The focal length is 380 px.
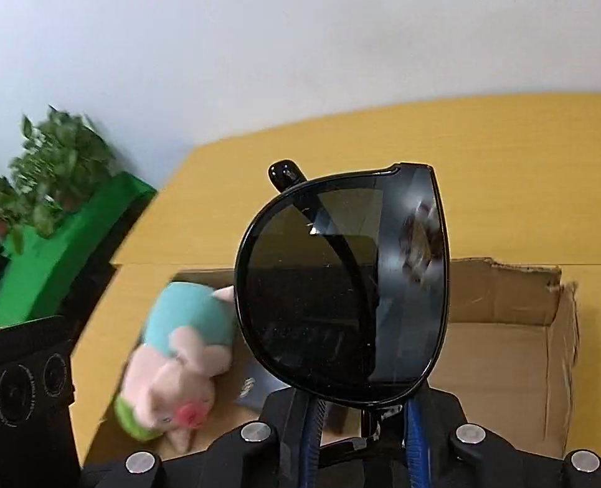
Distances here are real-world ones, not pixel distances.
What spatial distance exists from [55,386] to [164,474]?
3.12 inches

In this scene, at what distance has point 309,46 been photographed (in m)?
0.664

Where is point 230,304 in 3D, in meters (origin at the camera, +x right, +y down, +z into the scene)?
(-0.083, 0.070, 0.442)

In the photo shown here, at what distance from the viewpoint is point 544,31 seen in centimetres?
46.5

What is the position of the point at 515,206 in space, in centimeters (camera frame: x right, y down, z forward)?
(27.2, -5.1, 42.9)

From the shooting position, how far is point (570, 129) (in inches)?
18.64

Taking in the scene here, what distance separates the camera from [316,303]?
0.348ft

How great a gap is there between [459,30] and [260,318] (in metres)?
0.640

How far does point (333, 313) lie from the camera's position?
106 millimetres

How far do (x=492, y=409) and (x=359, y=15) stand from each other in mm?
634

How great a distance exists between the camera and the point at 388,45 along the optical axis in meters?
0.609

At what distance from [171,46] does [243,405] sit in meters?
0.767

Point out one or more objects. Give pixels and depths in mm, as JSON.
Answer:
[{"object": "box", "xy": [505, 328], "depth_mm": 328}, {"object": "dark lens", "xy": [341, 278], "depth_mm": 107}, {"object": "pig plush", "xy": [176, 359], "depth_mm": 380}]

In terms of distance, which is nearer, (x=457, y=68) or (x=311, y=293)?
(x=311, y=293)

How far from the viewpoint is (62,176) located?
97.1 centimetres

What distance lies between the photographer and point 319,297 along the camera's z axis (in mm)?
106

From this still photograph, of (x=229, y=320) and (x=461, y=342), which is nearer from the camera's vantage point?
(x=461, y=342)

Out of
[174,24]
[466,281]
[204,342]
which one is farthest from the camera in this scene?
[174,24]
